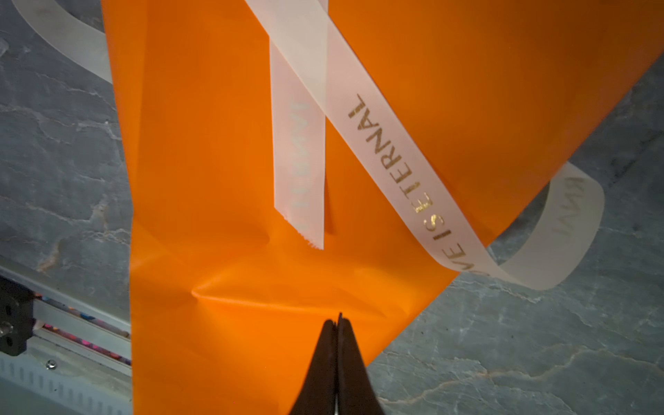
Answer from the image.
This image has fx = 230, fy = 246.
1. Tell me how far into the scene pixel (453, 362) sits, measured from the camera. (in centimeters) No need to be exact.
Depth: 18cm.
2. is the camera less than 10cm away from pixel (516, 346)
No.
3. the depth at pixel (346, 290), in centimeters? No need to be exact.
About 13cm.
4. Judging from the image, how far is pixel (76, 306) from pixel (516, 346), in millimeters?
approx 371mm
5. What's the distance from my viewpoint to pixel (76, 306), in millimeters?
Roughly 213mm from the viewpoint.
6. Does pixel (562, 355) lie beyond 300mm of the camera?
No.
